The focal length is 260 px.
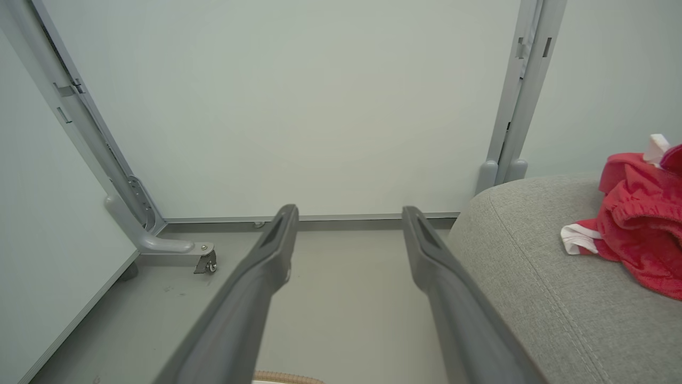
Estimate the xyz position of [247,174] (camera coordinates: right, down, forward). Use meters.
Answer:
(-0.252, -0.045, 0.710)

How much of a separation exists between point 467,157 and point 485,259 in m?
0.376

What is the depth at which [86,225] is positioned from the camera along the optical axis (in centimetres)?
57.2

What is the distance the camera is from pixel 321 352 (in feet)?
1.729

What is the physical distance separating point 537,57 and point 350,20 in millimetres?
380

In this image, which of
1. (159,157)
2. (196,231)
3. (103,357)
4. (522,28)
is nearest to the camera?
(522,28)

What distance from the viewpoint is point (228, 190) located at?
2.448 ft

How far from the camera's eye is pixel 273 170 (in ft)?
2.284

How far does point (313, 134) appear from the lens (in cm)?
63.3

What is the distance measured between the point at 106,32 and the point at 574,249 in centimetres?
87.6

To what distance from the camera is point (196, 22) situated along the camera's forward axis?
0.515 m

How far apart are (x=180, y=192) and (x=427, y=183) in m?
0.701

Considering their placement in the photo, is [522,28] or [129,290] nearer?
[522,28]

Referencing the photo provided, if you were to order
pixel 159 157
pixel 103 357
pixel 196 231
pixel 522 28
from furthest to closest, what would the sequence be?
1. pixel 196 231
2. pixel 159 157
3. pixel 103 357
4. pixel 522 28

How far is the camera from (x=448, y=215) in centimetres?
73.3

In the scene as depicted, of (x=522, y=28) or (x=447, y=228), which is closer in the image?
(x=522, y=28)

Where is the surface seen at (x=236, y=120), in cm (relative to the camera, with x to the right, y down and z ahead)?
(-25.0, -16.8, 62.8)

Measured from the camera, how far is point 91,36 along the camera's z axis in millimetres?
536

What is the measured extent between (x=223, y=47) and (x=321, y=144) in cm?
29.0

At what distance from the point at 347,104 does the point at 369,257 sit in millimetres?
406

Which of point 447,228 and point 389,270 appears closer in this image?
point 389,270

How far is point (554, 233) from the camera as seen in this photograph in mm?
280

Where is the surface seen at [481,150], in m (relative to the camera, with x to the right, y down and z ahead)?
(0.337, -0.097, 0.621)
